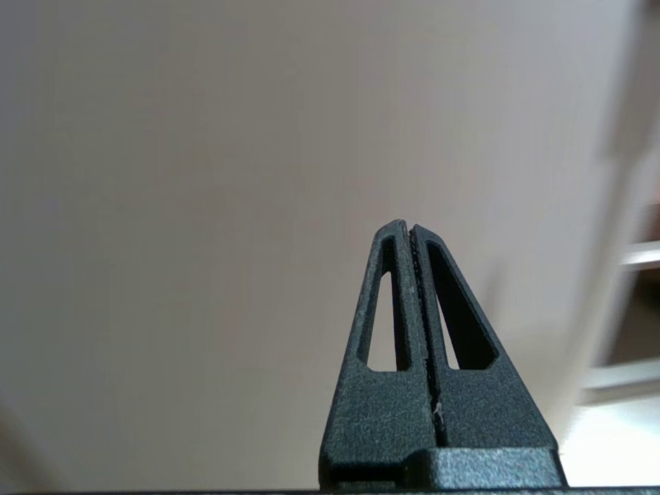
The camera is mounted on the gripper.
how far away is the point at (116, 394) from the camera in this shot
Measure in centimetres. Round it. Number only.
68
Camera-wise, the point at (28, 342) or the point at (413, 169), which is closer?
point at (413, 169)
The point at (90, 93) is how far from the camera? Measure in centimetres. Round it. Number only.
46
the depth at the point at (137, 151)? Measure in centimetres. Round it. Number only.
49
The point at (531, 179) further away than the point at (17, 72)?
Yes.
